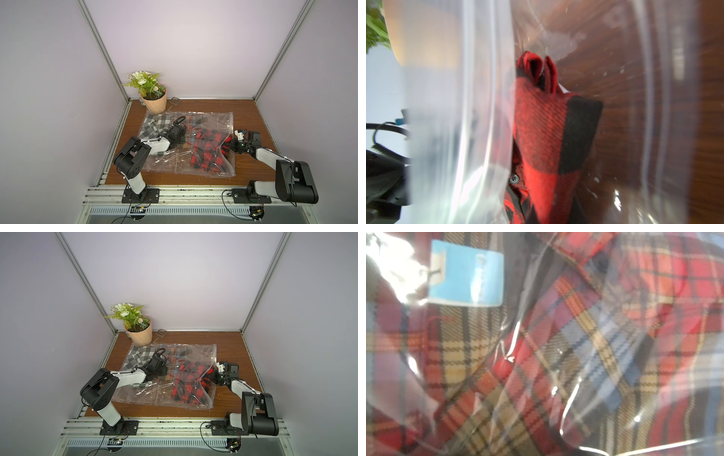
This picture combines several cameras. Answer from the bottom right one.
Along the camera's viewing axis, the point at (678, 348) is 11.0 centimeters out.
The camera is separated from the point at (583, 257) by 9.6 centimeters.
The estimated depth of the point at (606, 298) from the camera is 10.0 centimeters.
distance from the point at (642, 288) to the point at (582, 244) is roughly 3.1 centimeters
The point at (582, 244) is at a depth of 9.5 centimeters.
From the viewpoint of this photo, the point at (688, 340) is 11.0 centimeters away.
